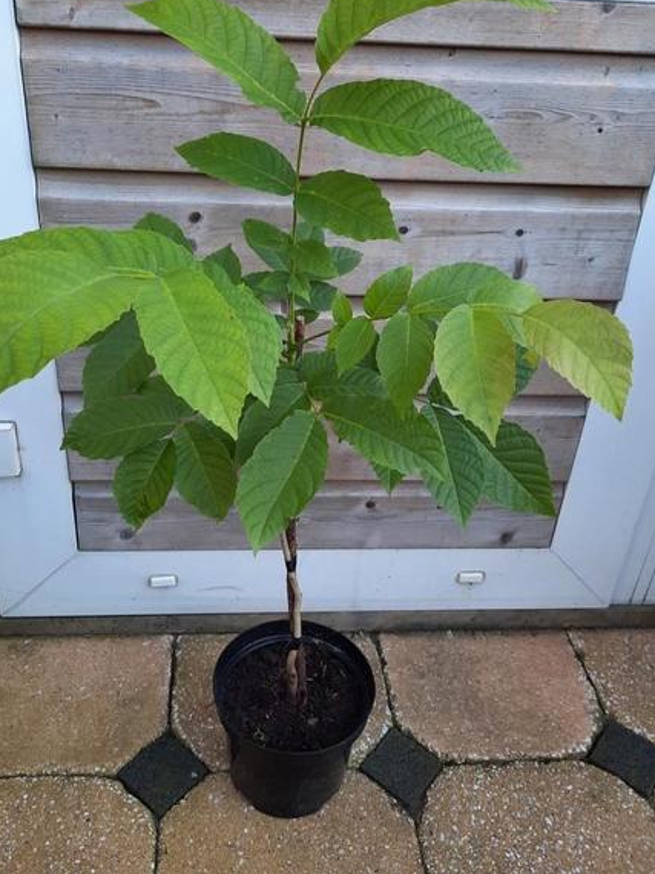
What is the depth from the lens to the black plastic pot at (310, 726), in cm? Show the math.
Edge pixels: (285, 619), (285, 818)
Real span parallel to the image plane ~ 33.4 cm
Apparent span = 818 - 619 = 199 px
Focal length ~ 730 px
Distance from the camera = focal length * real span / apparent span = 730 * 33.4 / 199 = 122.5 cm
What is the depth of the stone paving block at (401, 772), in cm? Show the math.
Edge pixels: (366, 755), (424, 804)
Real span parallel to the image plane ~ 14.0 cm
Apparent span = sqrt((424 - 366)**2 + (804 - 755)**2) = 76 px
Distance from the camera = focal length * real span / apparent span = 730 * 14.0 / 76 = 134.5 cm
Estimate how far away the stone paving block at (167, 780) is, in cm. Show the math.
Edge pixels: (135, 798), (189, 748)
Real span parallel to the image plane ~ 13.1 cm
Apparent span = sqrt((189 - 135)**2 + (798 - 748)**2) = 74 px
Distance from the camera = focal length * real span / apparent span = 730 * 13.1 / 74 = 129.2 cm
